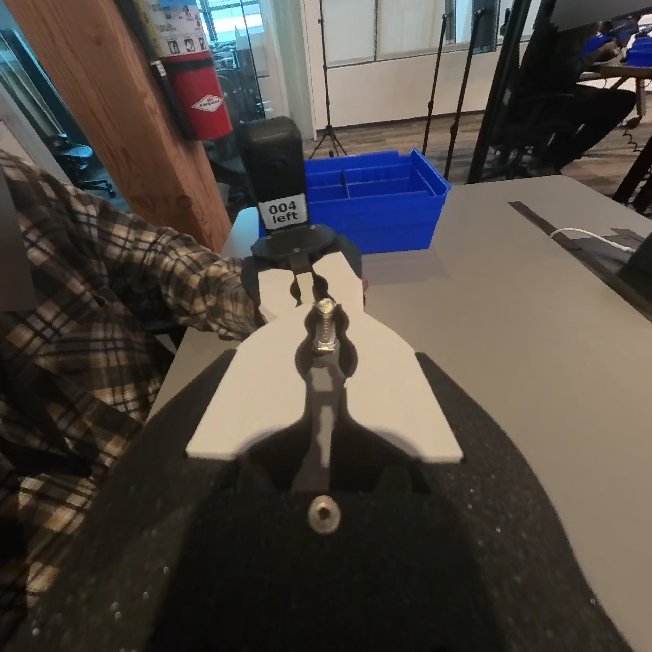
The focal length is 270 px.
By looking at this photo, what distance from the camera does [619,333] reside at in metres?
0.31

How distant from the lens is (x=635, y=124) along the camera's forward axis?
3.03 m

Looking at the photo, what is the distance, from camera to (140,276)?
0.37 metres

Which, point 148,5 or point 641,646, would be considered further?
point 148,5

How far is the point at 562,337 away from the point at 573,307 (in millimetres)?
62

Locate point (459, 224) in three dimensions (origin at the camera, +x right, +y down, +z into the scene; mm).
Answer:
(253, -191, 516)

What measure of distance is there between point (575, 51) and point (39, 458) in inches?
110.51

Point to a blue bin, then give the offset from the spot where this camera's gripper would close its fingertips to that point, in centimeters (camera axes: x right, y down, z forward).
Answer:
(370,211), offset (6.7, -16.1, 26.4)

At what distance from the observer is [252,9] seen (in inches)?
127.20

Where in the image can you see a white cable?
[600,238]

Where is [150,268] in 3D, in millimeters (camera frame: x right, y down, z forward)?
(-239, -78, 372)

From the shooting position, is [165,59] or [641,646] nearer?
[641,646]

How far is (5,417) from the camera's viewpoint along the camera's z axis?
213 mm

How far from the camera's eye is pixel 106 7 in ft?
1.47

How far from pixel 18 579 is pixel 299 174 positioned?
0.39 meters

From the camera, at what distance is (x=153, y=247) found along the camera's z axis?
372 millimetres

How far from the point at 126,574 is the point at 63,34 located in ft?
2.63

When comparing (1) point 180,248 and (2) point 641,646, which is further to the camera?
(1) point 180,248

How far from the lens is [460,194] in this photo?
2.004ft
